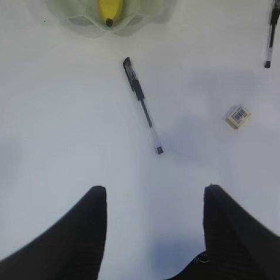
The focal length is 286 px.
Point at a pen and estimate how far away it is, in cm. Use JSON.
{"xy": [141, 102], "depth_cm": 41.6}
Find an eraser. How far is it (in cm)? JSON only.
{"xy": [238, 116], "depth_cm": 42.5}
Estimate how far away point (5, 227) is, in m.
0.353
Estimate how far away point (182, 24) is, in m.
0.466
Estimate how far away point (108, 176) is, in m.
0.386
